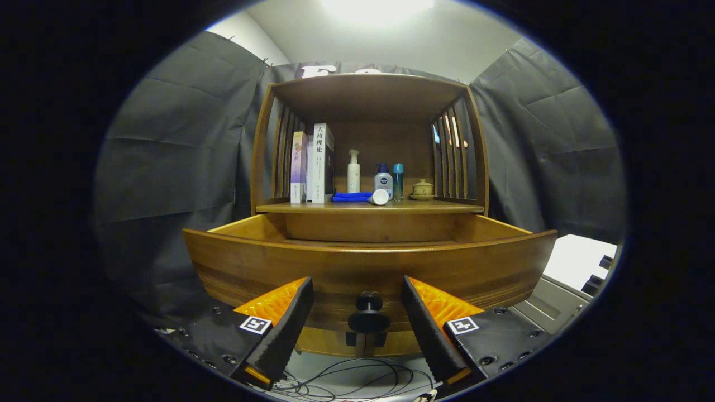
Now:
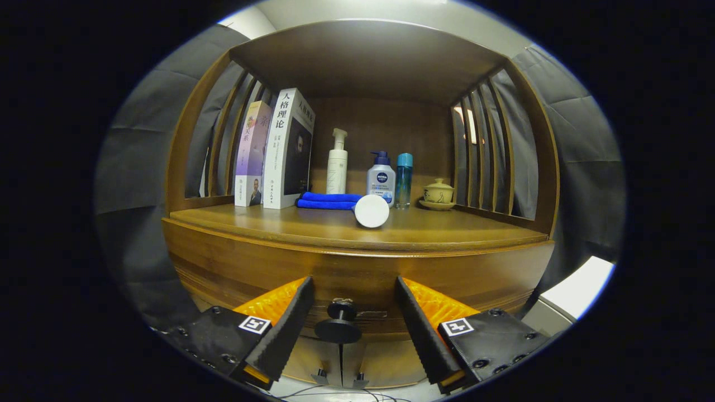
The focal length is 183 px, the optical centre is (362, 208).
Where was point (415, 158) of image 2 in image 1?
[405, 166]
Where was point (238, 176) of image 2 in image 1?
[293, 184]
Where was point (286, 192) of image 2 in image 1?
[325, 192]
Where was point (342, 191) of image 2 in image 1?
[358, 190]
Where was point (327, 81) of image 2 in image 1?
[340, 113]
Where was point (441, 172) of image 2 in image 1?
[425, 173]
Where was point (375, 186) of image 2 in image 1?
[379, 187]
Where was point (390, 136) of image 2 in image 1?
[387, 151]
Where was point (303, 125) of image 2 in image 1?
[329, 148]
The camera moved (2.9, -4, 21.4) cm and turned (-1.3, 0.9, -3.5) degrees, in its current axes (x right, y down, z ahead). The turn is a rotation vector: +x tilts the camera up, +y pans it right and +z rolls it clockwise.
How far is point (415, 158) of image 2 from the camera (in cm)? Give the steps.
In image 1: (405, 166)
Lens distortion: too large to triangulate
Depth ~ 48.5 cm
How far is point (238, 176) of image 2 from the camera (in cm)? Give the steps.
In image 1: (293, 184)
Lens distortion: too large to triangulate
Depth ~ 27.5 cm
